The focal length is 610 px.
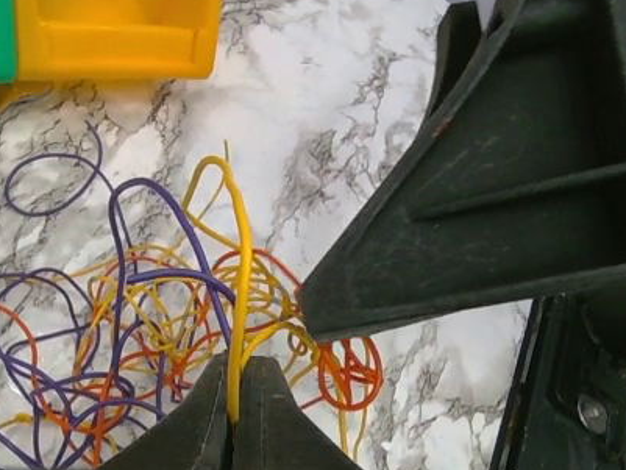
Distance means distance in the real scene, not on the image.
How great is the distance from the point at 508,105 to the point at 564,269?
0.04 metres

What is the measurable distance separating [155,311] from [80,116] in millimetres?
128

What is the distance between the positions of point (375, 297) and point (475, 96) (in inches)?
2.08

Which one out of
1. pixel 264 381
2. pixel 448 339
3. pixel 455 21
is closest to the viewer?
pixel 264 381

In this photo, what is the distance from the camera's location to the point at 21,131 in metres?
0.33

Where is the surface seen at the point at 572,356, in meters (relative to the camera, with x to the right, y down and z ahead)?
(0.197, 0.093, 0.471)

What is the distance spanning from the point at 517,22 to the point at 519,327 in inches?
14.35

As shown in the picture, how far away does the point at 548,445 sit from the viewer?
42.0 centimetres

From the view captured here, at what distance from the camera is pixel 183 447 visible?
0.09m

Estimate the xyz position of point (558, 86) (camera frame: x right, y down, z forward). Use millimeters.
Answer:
(57, -34, 149)

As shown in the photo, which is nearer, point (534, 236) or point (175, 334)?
point (534, 236)

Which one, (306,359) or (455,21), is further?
(306,359)

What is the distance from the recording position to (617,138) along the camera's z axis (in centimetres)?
14.0

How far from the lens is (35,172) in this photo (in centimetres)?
32.2

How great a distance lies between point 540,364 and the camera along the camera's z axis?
459 millimetres

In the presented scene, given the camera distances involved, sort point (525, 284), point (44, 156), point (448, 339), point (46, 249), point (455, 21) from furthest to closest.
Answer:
point (448, 339) > point (44, 156) > point (46, 249) > point (455, 21) > point (525, 284)

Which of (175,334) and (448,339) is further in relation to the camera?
(448,339)

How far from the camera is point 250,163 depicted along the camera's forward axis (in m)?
0.41

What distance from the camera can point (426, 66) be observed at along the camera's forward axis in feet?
1.94

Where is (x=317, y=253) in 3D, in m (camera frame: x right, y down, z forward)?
(0.003, 0.013, 0.399)

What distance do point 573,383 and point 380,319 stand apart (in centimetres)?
36.9

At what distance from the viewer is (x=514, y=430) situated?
41.2 centimetres

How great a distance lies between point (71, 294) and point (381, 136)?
0.940 feet
